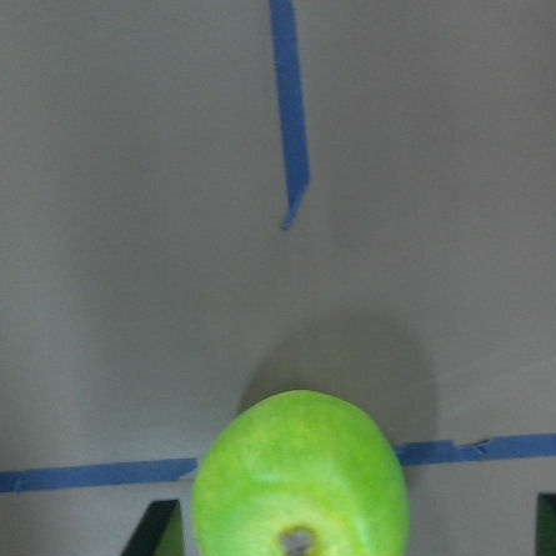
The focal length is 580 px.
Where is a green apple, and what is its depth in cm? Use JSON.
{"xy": [300, 500], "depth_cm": 17.8}
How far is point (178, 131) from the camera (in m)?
0.236
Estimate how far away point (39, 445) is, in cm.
25.8
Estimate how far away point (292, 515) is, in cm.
17.8
